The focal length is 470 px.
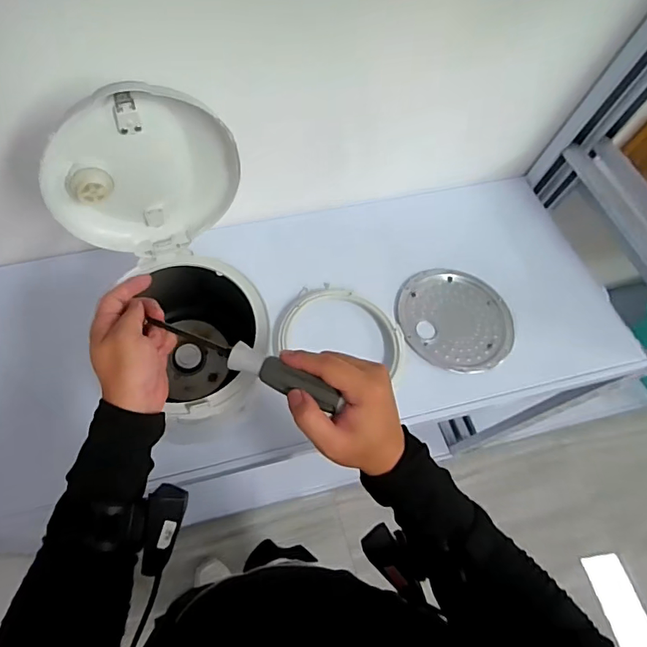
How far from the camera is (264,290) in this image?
1.041m

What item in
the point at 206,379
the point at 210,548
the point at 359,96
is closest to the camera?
the point at 206,379

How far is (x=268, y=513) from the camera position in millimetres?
1602

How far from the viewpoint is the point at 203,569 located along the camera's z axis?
1.462 meters

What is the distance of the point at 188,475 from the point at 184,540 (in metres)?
0.982

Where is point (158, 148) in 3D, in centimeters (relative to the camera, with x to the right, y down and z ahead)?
(-17.8, -18.7, 46.2)

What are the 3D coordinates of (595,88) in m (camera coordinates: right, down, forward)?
(0.437, -0.390, 0.819)

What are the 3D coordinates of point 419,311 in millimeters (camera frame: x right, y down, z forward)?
(152, -23, 816)

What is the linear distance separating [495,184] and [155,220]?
0.720m

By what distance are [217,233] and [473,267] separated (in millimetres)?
541

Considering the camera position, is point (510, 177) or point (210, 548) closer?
point (510, 177)

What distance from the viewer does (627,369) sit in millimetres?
912

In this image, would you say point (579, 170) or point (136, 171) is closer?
point (136, 171)

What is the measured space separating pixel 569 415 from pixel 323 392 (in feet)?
4.681

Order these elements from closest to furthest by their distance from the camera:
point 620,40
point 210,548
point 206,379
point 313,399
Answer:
point 313,399, point 206,379, point 620,40, point 210,548

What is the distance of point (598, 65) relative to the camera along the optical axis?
0.788m

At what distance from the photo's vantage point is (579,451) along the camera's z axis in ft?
5.813

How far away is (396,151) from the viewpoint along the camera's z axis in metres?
0.959

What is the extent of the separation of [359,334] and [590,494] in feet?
4.624

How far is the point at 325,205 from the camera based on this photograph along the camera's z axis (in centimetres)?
100.7

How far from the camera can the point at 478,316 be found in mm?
831

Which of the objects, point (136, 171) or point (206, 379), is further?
point (206, 379)

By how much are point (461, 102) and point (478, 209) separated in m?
0.223
